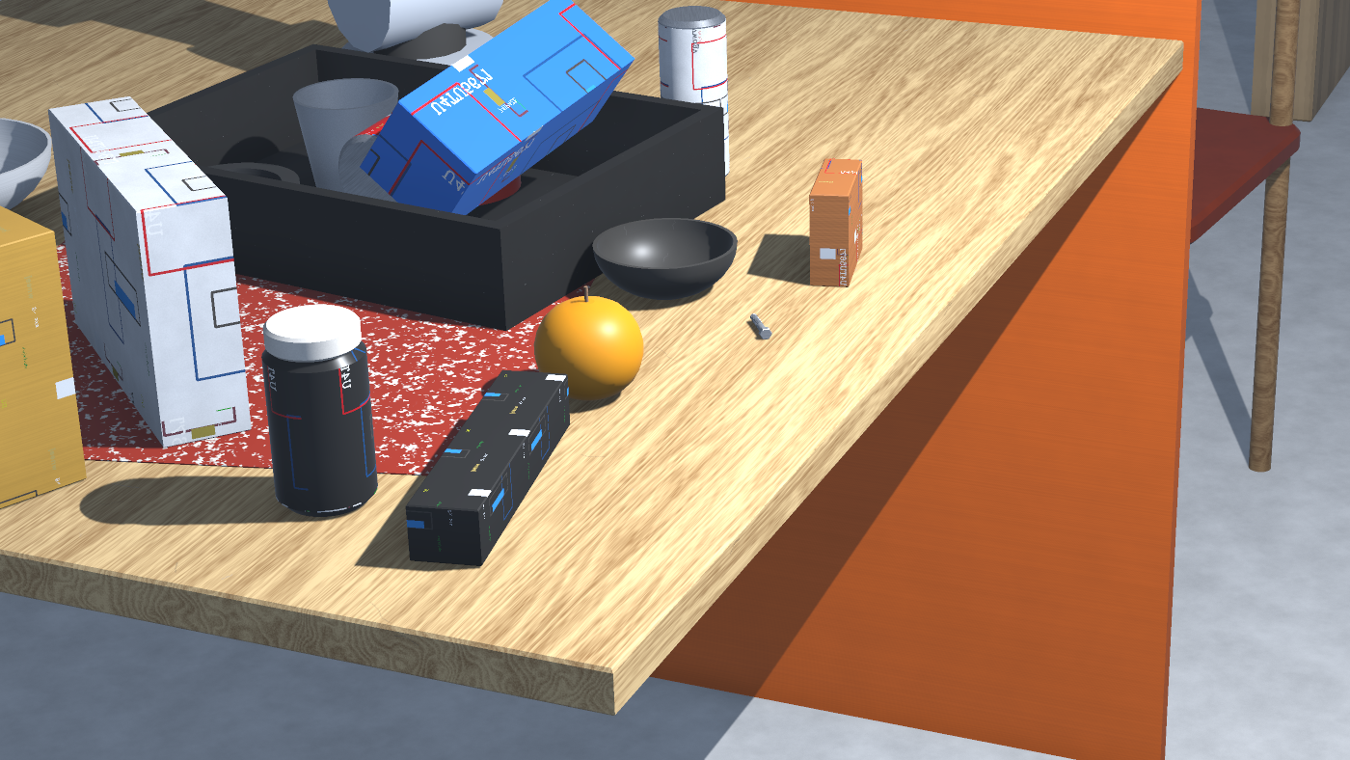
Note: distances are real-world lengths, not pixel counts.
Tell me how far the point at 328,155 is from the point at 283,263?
171 mm

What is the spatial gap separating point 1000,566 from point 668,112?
844 millimetres

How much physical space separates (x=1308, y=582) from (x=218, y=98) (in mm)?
1549

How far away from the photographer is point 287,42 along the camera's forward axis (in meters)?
2.524

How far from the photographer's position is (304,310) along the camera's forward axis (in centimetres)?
158.5

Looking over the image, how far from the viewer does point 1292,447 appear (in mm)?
3458

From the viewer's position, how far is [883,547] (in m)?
2.776

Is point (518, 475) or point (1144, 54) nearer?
point (518, 475)

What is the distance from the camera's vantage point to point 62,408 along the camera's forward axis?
1622mm

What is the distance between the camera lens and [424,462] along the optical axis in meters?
1.656

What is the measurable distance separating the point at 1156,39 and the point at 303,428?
1.153m

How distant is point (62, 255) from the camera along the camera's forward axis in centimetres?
201.4

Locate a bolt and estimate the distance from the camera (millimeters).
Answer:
(761, 327), 1826 millimeters

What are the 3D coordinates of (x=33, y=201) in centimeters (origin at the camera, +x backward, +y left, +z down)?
(-213.2, 51.2, -14.3)

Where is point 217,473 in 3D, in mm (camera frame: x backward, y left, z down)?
(-1653, 283, 58)

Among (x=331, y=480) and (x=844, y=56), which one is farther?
(x=844, y=56)

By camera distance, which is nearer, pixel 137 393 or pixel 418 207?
pixel 137 393

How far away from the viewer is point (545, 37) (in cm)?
199.0
